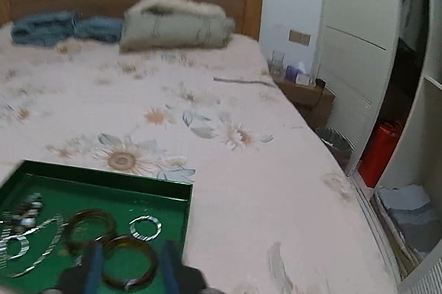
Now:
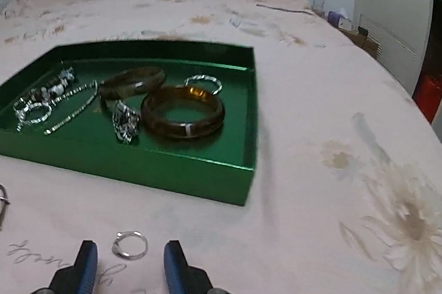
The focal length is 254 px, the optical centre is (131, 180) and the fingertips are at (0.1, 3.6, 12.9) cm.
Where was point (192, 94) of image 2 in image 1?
[134, 244]
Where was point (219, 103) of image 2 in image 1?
[153, 257]
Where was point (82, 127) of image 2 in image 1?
[51, 272]
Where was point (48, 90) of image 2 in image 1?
[22, 220]
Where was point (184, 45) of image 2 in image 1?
[134, 179]
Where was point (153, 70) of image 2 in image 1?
[105, 215]
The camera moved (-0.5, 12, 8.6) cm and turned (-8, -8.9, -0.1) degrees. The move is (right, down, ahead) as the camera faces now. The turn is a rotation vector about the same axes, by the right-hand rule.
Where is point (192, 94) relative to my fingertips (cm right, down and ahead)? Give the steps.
Same point in image 1: (134, 244)
Lens distortion: too large to triangulate
Depth ~ 23.1 cm
Right of the camera ~ 5.9 cm
Down from the camera ~ -8.4 cm
Offset = (right, down, depth) - fingertips = (5.9, -8.4, 23.1) - (0.1, 3.6, 12.9) = (5.8, -12.0, 10.2) cm
Between the fingers? no
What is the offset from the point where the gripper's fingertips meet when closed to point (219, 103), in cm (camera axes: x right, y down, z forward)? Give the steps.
Same point in image 1: (153, 257)
Lens distortion: too large to triangulate
Depth ~ 20.5 cm
Right of the camera ~ 7.6 cm
Down from the camera ~ -6.7 cm
Offset = (right, down, depth) - fingertips = (7.6, -6.7, 20.5) - (0.1, 3.6, 12.9) = (7.5, -10.3, 7.6) cm
Between the fingers? no
